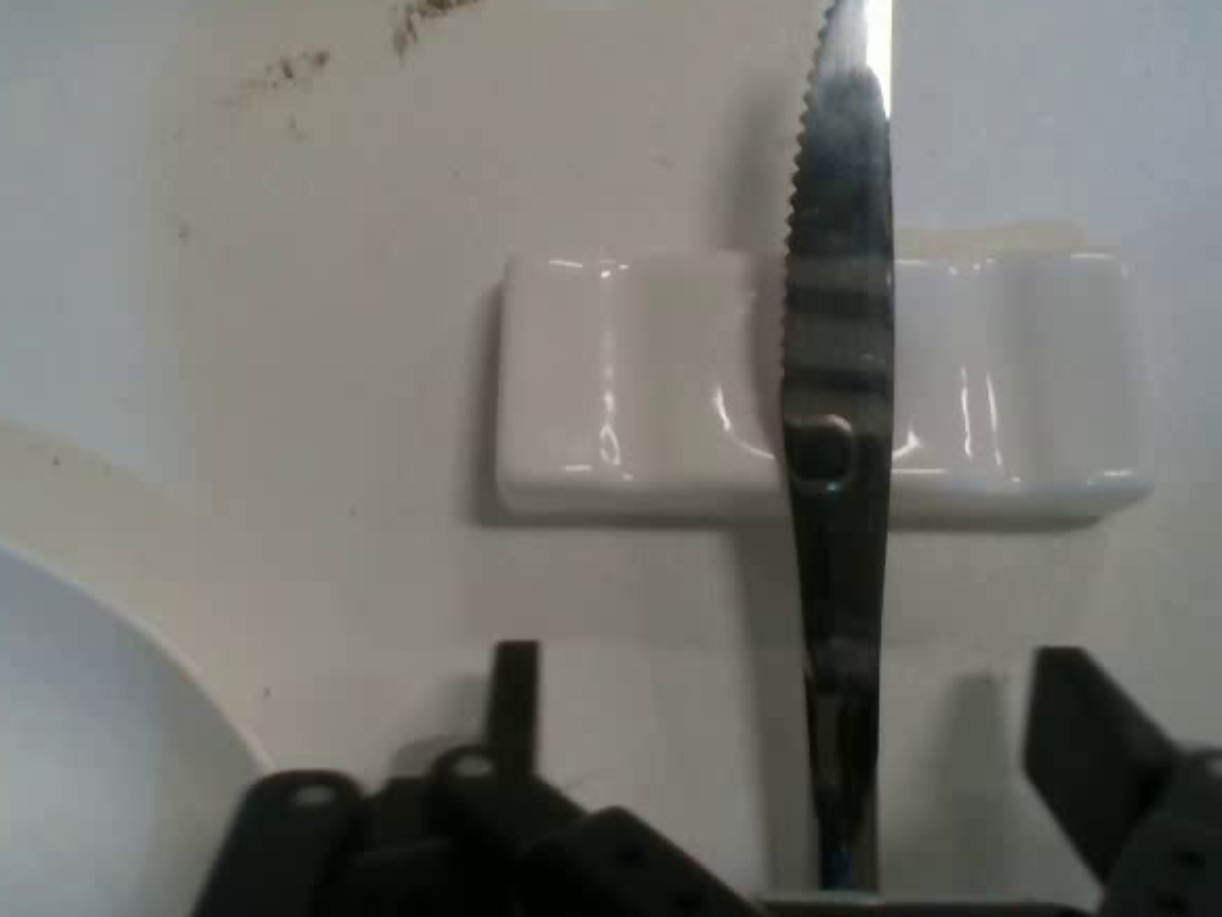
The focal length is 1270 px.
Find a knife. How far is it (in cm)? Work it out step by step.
Pixel: (838, 335)
Opposite edges: (783, 434), (892, 434)
Size in the image = 892 - 783 = 109 px
True size ≈ 1.7 cm
Depth = focal length × true size / size in the image = 1270 × 1.7 / 109 = 19.8 cm
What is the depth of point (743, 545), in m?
0.215
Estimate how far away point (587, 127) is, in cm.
22.8
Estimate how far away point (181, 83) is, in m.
0.231
